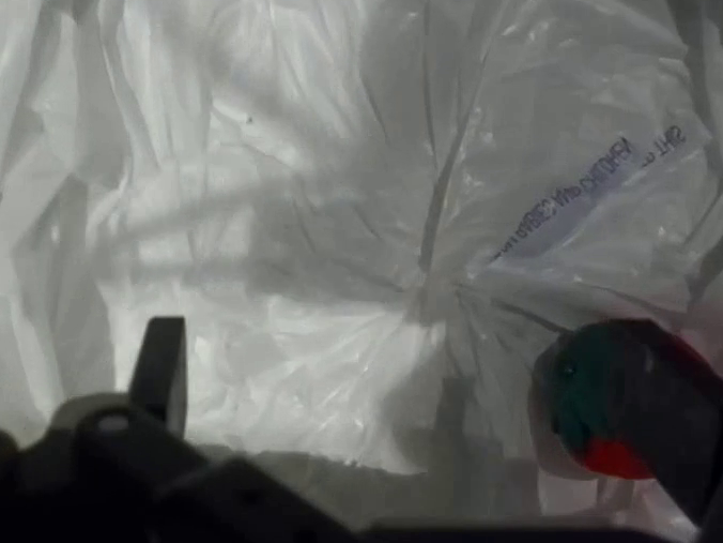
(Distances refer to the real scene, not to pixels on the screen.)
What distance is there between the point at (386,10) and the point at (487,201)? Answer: Roughly 6.5 centimetres.
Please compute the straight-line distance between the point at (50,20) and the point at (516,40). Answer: That's roughly 13.5 centimetres.
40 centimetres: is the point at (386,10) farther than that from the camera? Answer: No
